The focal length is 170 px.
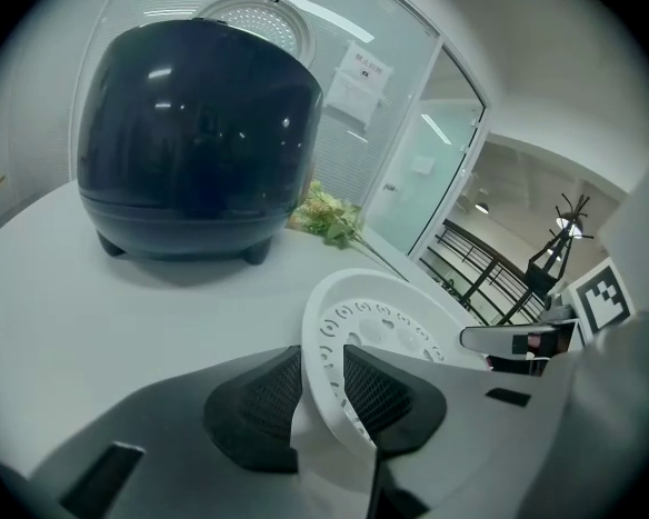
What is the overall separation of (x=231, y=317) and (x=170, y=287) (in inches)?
2.81

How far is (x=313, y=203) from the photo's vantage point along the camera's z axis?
0.348m

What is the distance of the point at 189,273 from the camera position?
150mm

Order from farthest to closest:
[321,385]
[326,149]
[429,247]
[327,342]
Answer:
[429,247] > [326,149] > [327,342] > [321,385]

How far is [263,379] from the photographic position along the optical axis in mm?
67

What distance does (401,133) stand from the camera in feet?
3.244

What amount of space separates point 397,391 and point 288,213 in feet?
0.617

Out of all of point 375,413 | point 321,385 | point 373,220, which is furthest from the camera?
point 373,220

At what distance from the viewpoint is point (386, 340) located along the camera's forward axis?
0.564 feet

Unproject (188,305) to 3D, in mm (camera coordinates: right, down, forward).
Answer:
(-123, 41, 124)

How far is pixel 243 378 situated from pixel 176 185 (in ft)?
0.391

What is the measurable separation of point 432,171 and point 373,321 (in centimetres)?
208.4

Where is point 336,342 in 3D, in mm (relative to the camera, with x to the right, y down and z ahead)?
(11, 78, 146)

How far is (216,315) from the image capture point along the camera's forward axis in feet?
0.425

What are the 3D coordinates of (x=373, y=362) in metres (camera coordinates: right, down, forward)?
(0.027, 0.056, 0.081)

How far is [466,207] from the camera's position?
387.2cm

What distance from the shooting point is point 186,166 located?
3.11 inches

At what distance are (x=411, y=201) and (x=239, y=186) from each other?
2.139 metres

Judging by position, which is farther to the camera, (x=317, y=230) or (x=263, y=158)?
(x=317, y=230)

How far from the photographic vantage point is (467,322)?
308 millimetres

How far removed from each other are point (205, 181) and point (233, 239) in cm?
6.0

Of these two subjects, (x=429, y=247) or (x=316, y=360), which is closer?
(x=316, y=360)

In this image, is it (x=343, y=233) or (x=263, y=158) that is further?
(x=343, y=233)
